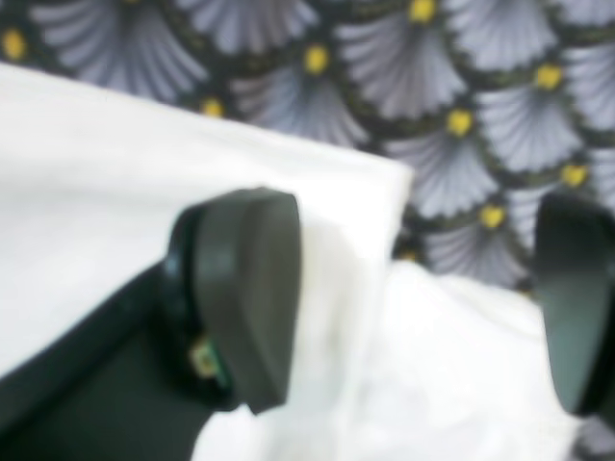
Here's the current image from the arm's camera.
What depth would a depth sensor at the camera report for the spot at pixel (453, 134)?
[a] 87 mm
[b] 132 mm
b
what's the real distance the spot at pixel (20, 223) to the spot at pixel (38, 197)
8 mm
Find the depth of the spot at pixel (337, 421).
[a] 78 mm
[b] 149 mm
b
